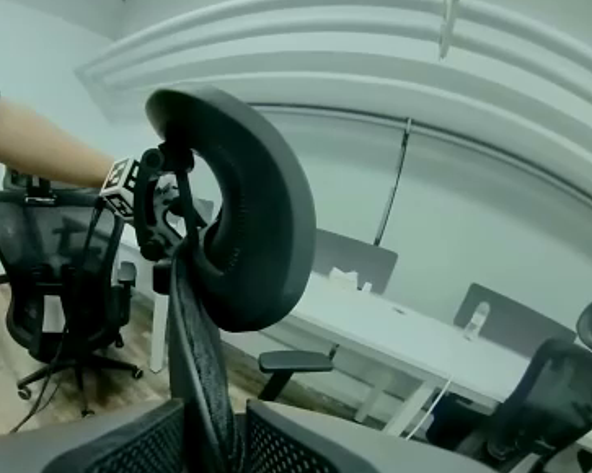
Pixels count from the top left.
Let me know the depth of the point at <95, 101>. Give it in cm. No need to be exact. Tell me briefly. Answer: It's roughly 177 cm from the lens.
How far does the point at <302, 163> lie from the point of view of this shot, in cm? No need to be exact. Tell me briefly. Answer: Looks like 171 cm.
The point at <154, 77> to the point at <211, 61>, how far, in cm? No need to be exact. Tell me briefly. Answer: It comes to 62 cm.
How far back from the lens is the point at <154, 77>, in cm? No need to be exact. Tell me briefly. Answer: Estimated at 173 cm.
The point at <211, 61>: more than 90 cm from the lens or not? Write 1 for yes and 0 for no. Answer: 1
Could you estimate how far the point at <336, 237> is from the camera, in cm? No need to be exact. Tell me briefly. Answer: Its depth is about 137 cm.
